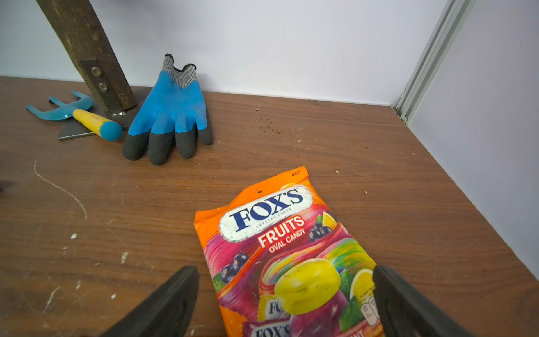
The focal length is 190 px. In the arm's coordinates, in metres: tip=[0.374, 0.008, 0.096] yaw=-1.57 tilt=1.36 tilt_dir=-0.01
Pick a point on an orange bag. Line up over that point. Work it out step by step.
Orange bag: at (290, 267)
Where the gripper would land: (276, 316)
Gap right in the picture ~ 0.012 m
Gap up in the picture ~ 0.031 m
Picture right, in the arm's axes = (cos(yaw), sin(yaw)) = (cos(-1.57), sin(-1.57)) = (0.001, -1.000)
Picture up, in the arm's axes = (-sin(yaw), cos(yaw)) = (1.000, 0.001)
Move = gap right * picture right + gap up * picture up = 0.012 * (0.001, -1.000) + 0.031 * (1.000, 0.001) = (0.031, -0.012) m
New position = tip + move = (0.374, 0.008) + (0.031, -0.012) = (0.405, -0.004) m
Distance to move = sqrt(0.031**2 + (-0.012)**2) = 0.033 m
Already lined up (within 0.02 m)? 0.033 >= 0.02, so no
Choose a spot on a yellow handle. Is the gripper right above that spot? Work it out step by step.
Yellow handle: at (107, 129)
Where the gripper would land: (276, 316)
Gap right in the picture ~ -0.235 m
Gap up in the picture ~ 0.191 m
Picture right, in the arm's axes = (cos(yaw), sin(yaw)) = (cos(-1.57), sin(-1.57)) = (0.001, -1.000)
Picture up, in the arm's axes = (-sin(yaw), cos(yaw)) = (1.000, 0.001)
Move = gap right * picture right + gap up * picture up = -0.235 * (0.001, -1.000) + 0.191 * (1.000, 0.001) = (0.191, 0.235) m
New position = tip + move = (0.374, 0.008) + (0.191, 0.235) = (0.565, 0.243) m
Distance to move = sqrt(0.191**2 + 0.235**2) = 0.303 m
Lined up (within 0.02 m)? 0.303 >= 0.02, so no
